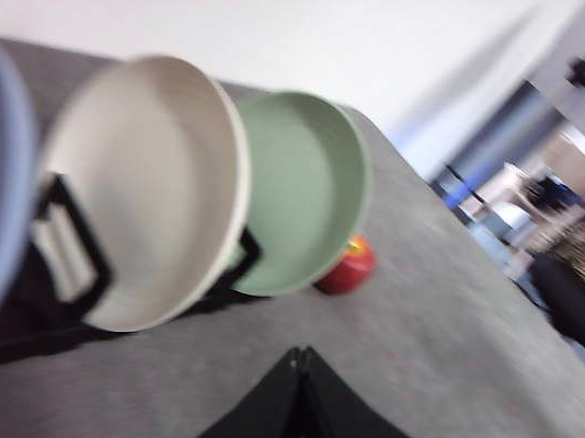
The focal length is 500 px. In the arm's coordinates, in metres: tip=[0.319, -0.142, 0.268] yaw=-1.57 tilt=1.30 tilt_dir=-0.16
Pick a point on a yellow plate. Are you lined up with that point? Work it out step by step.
Yellow plate: pixel (144, 193)
Spot straight below the gripper: below the image
Offset right in the image: about -0.059 m
Offset up in the image: about 0.259 m
Image right, in the arm's axes = (cos(yaw), sin(yaw)) = (cos(-1.57), sin(-1.57)) = (0.001, -1.000)
Image up, in the arm's axes = (-sin(yaw), cos(yaw)) = (1.000, 0.001)
Move = offset right * image right + offset up * image up = -0.059 * (0.001, -1.000) + 0.259 * (1.000, 0.001) = (0.259, 0.059) m
Target = tip + move = (0.319, -0.142) + (0.259, 0.059) = (0.578, -0.083) m
Distance to move = sqrt(0.259^2 + 0.059^2) = 0.266 m
Lined up (within 0.02 m)? 0.266 >= 0.02, so no
